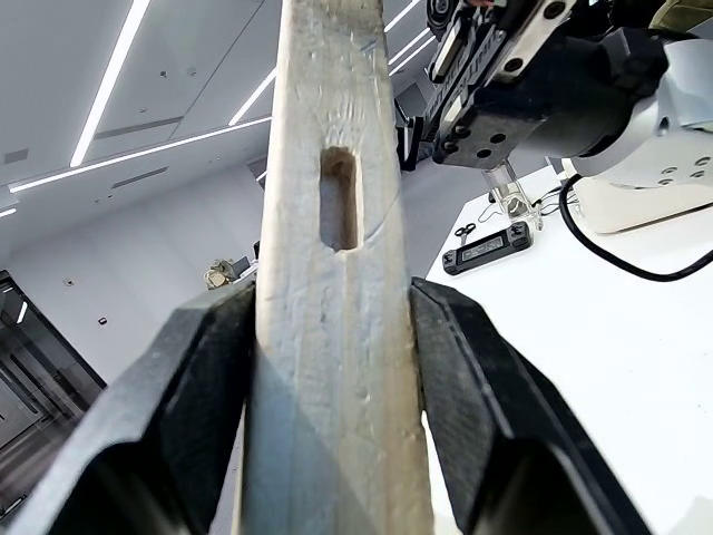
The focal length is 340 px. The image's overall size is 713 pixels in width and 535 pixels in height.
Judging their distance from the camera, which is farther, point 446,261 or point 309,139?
point 446,261

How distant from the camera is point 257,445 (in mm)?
67

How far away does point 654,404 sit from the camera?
1.032 ft

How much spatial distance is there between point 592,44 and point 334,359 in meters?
0.184

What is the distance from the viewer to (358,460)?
0.068 m

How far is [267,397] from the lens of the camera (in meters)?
0.070

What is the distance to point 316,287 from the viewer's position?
0.080 meters

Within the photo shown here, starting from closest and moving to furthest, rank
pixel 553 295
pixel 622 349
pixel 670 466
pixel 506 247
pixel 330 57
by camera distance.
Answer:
pixel 330 57, pixel 670 466, pixel 622 349, pixel 553 295, pixel 506 247

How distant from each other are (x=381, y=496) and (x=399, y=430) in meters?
0.013

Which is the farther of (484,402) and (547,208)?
(547,208)

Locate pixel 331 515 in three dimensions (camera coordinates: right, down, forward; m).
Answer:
(-0.004, 0.044, 0.064)

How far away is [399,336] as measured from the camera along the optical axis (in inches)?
3.17

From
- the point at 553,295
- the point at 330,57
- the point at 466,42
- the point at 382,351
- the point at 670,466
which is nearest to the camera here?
the point at 382,351

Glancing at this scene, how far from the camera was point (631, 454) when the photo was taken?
0.964ft

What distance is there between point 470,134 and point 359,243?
0.319ft

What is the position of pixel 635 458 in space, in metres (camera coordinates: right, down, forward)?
(0.245, 0.154, 0.289)

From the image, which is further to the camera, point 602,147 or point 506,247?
point 506,247

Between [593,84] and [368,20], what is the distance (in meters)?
0.110

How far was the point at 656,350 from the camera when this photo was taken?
0.354 m

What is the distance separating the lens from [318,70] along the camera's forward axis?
0.104 meters

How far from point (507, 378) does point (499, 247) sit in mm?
729

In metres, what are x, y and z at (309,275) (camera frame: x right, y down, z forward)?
(-0.010, -0.001, 0.081)
